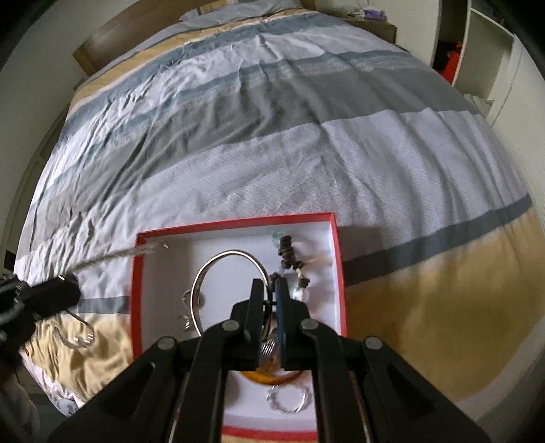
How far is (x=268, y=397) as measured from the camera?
0.16m

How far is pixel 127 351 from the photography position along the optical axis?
7.35 inches

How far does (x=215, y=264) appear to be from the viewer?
0.691 ft

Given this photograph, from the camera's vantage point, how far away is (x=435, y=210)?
171 mm

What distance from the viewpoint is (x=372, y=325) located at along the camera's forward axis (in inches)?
6.19

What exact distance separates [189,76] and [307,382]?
0.67 metres

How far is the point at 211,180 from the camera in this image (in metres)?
0.25

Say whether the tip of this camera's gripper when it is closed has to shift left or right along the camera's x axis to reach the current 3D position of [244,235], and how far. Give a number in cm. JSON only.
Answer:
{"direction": "left", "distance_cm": 2.6}

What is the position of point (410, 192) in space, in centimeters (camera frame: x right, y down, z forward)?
(15.3, -4.1, 18.7)

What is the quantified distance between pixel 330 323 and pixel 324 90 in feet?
1.09

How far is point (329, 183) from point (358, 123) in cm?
11.1

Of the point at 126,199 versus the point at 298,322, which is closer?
the point at 298,322

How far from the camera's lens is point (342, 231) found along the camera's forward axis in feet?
0.64

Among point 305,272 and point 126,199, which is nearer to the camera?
point 305,272

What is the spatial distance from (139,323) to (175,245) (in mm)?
101

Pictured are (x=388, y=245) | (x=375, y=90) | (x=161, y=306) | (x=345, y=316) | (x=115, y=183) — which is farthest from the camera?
(x=115, y=183)

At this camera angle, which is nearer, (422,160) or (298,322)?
(298,322)

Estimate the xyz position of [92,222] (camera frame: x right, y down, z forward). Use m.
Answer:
(-0.332, -0.014, 0.288)

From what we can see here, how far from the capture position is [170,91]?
1.358 ft

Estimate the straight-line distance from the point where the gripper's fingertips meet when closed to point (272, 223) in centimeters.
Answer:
7.0

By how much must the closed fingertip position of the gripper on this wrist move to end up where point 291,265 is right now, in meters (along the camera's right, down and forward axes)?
(0.018, -0.004, 0.057)

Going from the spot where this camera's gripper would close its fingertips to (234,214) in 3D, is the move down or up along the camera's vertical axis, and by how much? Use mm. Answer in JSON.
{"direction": "up", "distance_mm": 53}

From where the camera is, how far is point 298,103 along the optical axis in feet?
0.90

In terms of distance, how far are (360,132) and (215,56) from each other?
0.54 m

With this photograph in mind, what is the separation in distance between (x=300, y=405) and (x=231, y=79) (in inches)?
21.18

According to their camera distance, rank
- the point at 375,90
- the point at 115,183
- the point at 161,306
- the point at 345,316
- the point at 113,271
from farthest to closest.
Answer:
1. the point at 115,183
2. the point at 375,90
3. the point at 113,271
4. the point at 161,306
5. the point at 345,316

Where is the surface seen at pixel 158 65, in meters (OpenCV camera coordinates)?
(-0.468, -0.692, 0.584)
